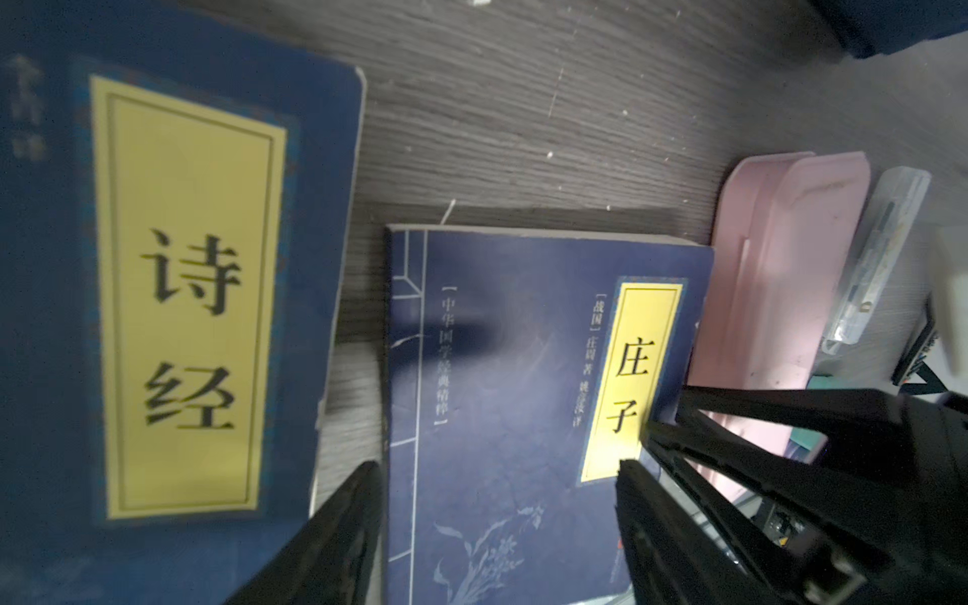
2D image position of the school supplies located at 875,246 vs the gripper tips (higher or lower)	higher
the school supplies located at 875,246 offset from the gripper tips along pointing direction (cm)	17.8
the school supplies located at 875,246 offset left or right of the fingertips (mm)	right by 288
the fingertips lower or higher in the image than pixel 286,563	higher
